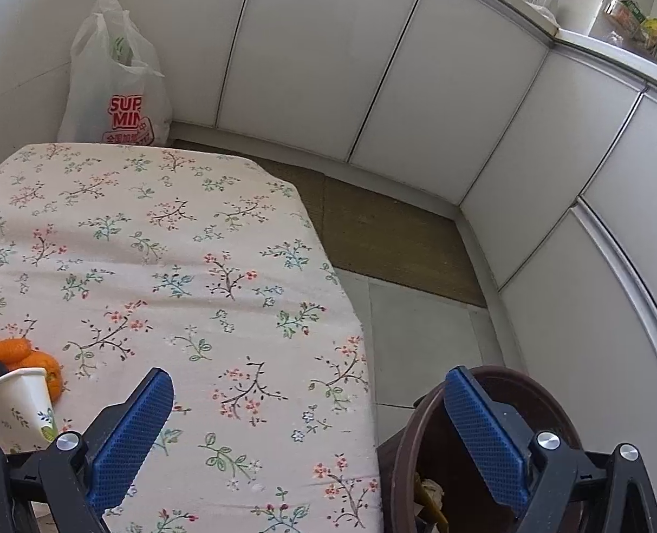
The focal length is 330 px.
Which would the camera see as farther away: pixel x=460, y=454 or pixel x=435, y=96? Pixel x=435, y=96
Does the camera see pixel x=291, y=429 from a shorter distance than pixel x=389, y=34? Write 1 for yes and 0 for no. 1
What's nearer the camera in this picture, pixel x=140, y=25 or pixel x=221, y=170? Pixel x=221, y=170
what is distance between pixel x=221, y=170 and pixel x=291, y=429 13.4 inches
Guess how far pixel x=78, y=284 is from the lens. 9.3 inches
Distance from pixel x=140, y=25 to pixel x=460, y=454? 46.0 inches
